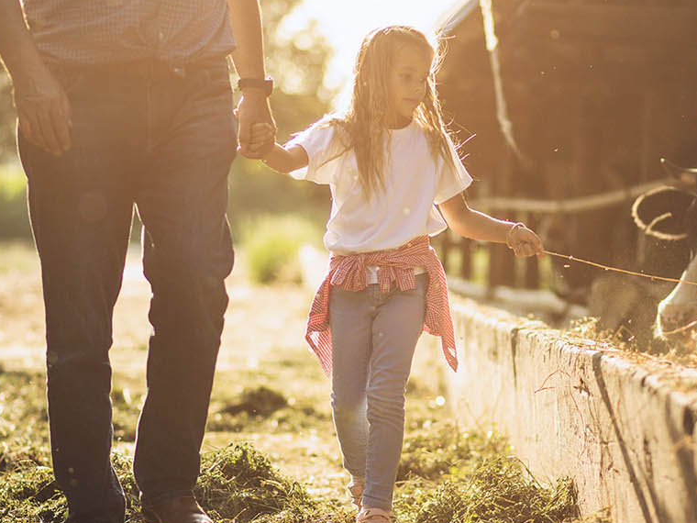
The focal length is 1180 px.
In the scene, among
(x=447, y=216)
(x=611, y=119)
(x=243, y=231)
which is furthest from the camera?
(x=243, y=231)

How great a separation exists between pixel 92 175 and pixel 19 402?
9.01ft

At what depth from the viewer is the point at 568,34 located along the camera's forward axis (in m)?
5.74

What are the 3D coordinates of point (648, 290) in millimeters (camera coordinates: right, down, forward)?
(1161, 112, 4531)

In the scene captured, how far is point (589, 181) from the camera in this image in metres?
8.12

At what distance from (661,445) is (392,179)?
1.29m

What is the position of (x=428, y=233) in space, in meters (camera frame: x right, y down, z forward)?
(0.25, -0.09, 3.63)

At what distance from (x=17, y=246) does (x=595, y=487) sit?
29040 mm

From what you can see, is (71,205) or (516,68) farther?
(516,68)

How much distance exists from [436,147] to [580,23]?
7.46 feet

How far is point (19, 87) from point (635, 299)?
2.59 metres

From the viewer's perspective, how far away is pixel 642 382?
281 cm

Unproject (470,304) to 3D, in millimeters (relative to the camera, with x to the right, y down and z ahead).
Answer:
(614, 215, 5945)

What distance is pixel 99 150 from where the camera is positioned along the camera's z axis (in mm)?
3102

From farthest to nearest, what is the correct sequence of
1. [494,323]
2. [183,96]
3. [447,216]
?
1. [494,323]
2. [447,216]
3. [183,96]

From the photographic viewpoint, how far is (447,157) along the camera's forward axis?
3685mm

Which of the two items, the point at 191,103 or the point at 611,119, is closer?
the point at 191,103

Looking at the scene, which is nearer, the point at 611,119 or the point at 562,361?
the point at 562,361

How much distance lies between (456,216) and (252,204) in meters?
49.4

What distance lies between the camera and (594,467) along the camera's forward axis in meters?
3.17

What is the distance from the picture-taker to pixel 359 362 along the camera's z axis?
11.8 feet

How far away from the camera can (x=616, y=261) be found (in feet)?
17.0

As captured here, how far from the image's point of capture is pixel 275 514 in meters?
3.50
